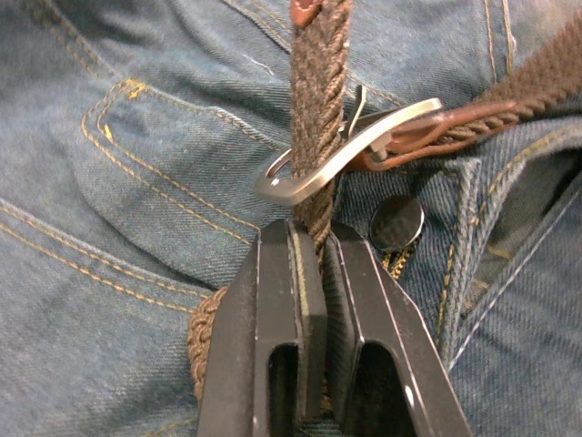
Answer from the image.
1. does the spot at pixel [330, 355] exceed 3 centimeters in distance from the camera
Yes
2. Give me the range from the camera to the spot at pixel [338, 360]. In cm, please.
6.4 centimeters
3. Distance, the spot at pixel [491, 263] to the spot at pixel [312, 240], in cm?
5.3 centimeters
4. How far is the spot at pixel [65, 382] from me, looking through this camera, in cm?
9.6 centimeters
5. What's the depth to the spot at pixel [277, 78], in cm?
15.0 centimeters
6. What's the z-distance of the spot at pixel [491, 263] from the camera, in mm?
95 millimeters
